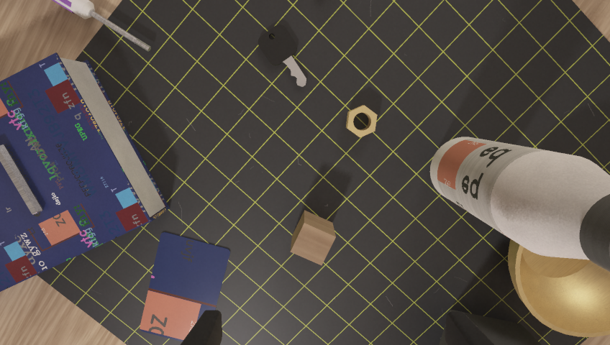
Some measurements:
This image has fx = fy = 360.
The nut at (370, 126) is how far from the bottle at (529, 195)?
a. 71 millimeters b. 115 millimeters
b
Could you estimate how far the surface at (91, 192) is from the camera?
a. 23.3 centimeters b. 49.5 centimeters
a
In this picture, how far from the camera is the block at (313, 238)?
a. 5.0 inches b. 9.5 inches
b
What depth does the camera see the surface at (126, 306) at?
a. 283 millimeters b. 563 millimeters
a
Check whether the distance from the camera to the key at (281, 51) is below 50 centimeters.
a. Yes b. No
a
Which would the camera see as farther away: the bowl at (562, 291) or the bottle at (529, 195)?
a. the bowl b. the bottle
a
